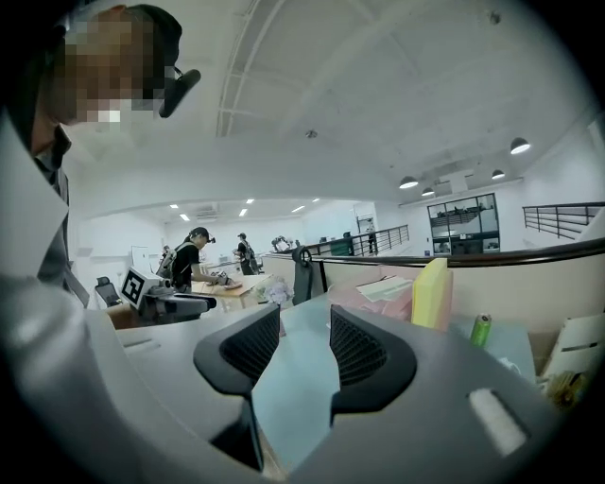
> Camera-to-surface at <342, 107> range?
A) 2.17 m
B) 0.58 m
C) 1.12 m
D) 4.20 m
A
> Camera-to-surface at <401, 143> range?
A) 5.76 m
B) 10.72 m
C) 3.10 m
C
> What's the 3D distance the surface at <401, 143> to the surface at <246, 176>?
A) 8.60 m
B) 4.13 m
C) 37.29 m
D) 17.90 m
B
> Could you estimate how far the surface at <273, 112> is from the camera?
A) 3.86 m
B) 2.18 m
B
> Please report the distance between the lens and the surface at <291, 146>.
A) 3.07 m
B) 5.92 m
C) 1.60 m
A
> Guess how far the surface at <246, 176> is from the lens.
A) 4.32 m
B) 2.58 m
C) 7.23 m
B
